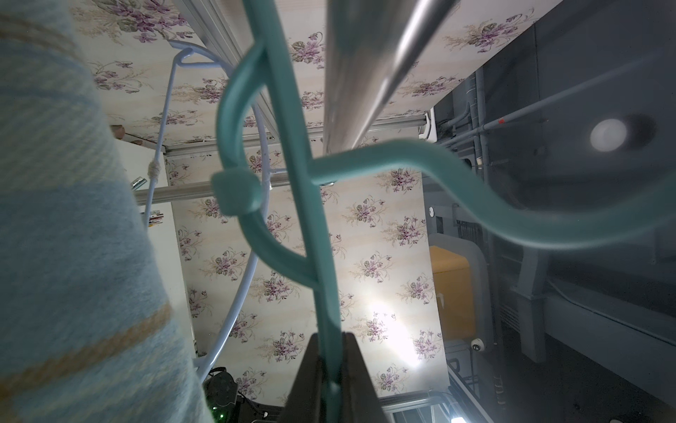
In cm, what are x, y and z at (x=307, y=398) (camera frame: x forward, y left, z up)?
(6.3, 0.7, -4.7)

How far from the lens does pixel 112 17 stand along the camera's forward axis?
0.304m

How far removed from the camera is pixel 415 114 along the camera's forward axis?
0.912m

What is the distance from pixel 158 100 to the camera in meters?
0.527

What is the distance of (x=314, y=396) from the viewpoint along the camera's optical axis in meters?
0.064

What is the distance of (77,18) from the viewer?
11.66 inches

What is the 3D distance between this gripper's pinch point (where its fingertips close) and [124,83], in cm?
59.0

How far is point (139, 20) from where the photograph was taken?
0.316 metres

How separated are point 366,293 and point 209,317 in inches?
24.30

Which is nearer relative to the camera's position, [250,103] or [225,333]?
[250,103]

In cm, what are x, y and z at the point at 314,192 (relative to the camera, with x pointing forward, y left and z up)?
(7.0, 0.6, 0.4)

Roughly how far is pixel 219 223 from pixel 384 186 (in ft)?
2.139

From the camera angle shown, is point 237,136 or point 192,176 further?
point 192,176

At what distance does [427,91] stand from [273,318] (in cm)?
93.6

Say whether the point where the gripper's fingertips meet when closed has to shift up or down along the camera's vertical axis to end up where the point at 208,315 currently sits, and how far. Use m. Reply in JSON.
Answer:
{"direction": "down", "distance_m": 0.333}

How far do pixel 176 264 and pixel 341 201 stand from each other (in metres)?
0.605

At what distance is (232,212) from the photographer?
0.072 metres

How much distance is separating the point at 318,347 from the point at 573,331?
9.020ft

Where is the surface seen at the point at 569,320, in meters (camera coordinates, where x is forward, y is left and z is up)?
(1.889, -1.887, -0.839)

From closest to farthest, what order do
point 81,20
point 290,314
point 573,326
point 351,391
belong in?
point 351,391 → point 81,20 → point 290,314 → point 573,326

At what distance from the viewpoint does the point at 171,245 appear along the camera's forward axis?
766 millimetres

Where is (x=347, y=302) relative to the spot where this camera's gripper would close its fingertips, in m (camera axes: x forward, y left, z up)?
(0.869, -0.056, -0.306)

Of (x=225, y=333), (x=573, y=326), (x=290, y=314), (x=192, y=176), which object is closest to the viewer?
(x=225, y=333)

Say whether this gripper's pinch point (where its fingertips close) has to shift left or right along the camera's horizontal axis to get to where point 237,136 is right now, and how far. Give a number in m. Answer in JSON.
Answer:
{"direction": "left", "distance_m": 0.030}

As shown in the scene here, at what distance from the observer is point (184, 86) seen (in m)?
0.492

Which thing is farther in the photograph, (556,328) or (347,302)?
(556,328)

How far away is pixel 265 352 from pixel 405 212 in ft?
2.519
